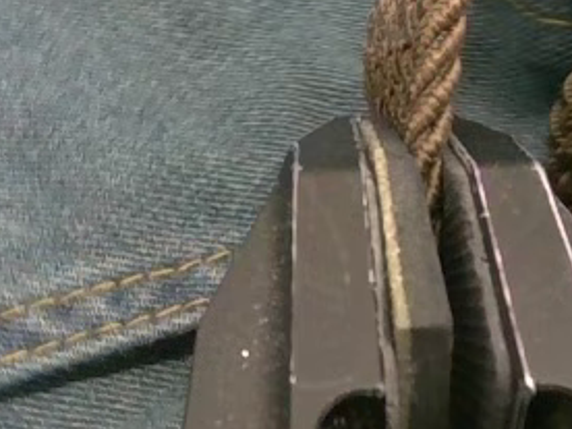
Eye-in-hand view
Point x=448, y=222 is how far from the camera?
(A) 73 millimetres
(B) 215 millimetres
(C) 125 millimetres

(A) 73 millimetres

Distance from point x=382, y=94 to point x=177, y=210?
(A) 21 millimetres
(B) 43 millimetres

(B) 43 millimetres

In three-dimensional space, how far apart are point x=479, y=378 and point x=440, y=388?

3 millimetres.

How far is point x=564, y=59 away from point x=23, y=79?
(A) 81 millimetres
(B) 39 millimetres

(A) 81 millimetres

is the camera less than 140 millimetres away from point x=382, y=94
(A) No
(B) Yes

(B) Yes

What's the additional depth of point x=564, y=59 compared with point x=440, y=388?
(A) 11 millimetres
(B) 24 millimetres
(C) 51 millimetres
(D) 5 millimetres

(C) 51 millimetres

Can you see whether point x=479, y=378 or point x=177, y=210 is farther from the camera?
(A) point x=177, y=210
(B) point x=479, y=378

(A) point x=177, y=210

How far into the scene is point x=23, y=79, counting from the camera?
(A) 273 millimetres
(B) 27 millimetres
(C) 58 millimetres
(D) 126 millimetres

(D) 126 millimetres

